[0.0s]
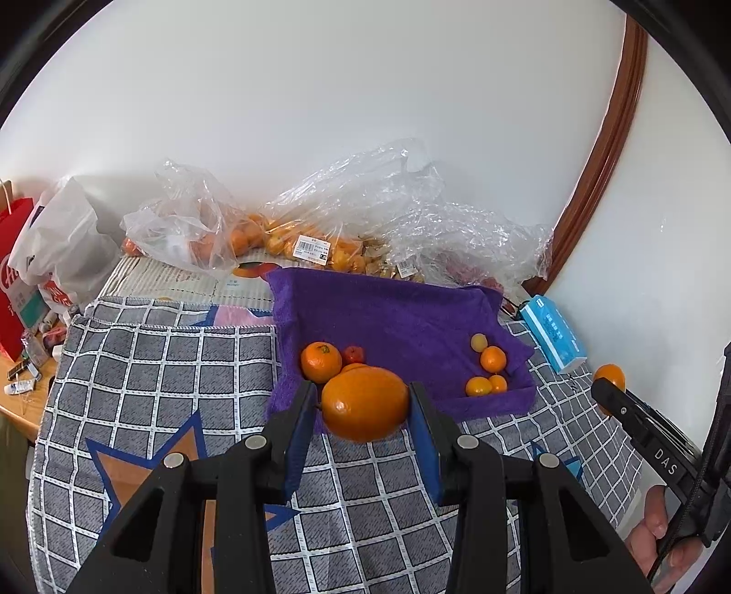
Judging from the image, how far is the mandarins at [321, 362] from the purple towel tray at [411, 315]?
7.5 inches.

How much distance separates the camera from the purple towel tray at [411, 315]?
16.2 inches.

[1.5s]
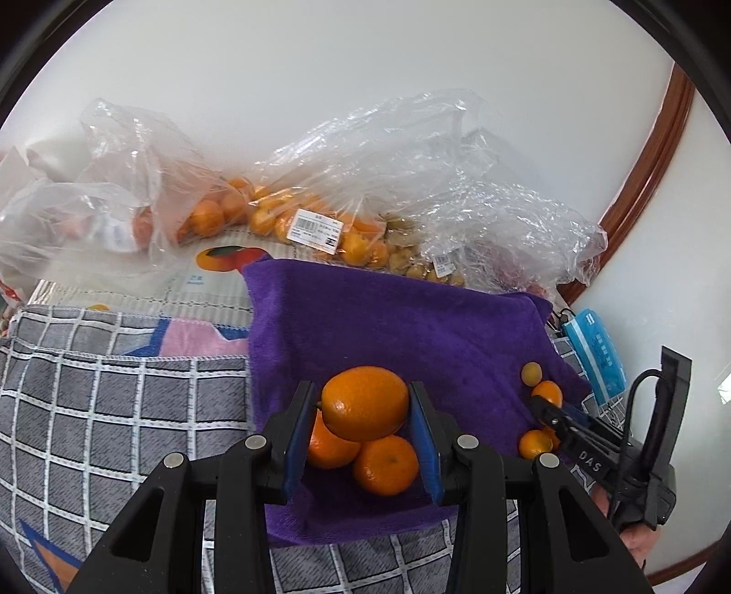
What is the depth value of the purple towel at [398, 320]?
10.8 inches.

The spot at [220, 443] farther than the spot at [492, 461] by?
3.2 inches.

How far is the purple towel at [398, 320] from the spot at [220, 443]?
7.6 inches.

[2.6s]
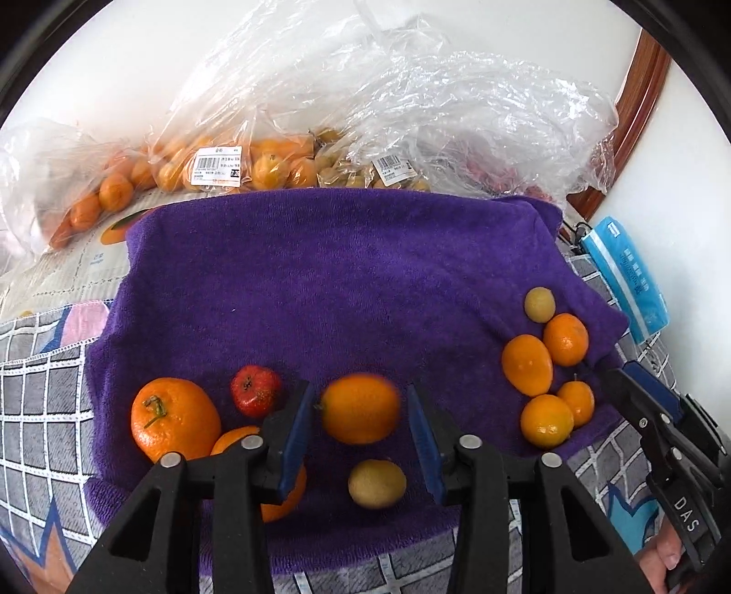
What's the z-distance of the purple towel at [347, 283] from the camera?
7.1 inches.

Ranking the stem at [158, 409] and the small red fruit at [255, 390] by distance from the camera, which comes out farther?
The small red fruit.

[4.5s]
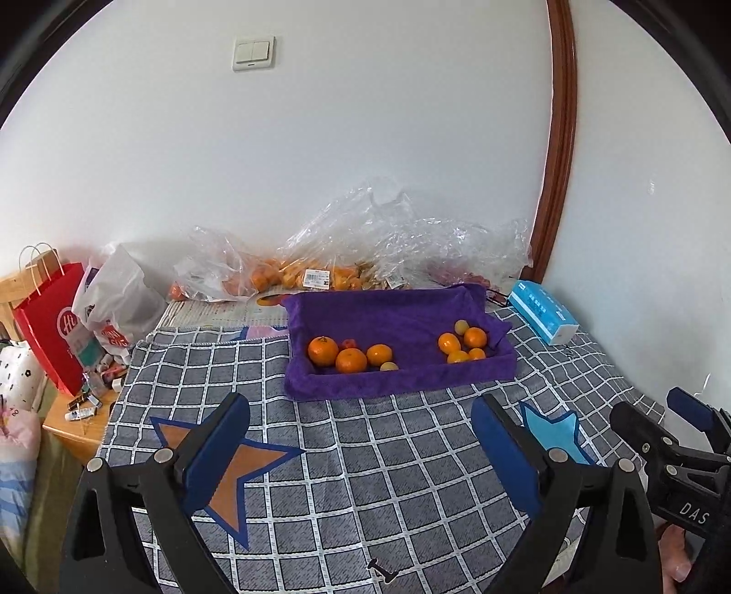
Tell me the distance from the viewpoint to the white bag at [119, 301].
16.7 inches.

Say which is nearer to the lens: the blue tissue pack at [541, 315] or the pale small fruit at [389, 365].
The pale small fruit.

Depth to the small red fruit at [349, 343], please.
16.1 inches.

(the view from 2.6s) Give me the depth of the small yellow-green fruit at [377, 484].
4.0 inches.

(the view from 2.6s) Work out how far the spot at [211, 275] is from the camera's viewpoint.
6.2 inches.

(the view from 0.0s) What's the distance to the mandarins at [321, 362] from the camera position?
10.5 inches.

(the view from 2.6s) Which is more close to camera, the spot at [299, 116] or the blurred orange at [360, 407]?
The blurred orange at [360, 407].

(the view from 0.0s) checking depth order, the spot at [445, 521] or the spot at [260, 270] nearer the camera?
The spot at [445, 521].

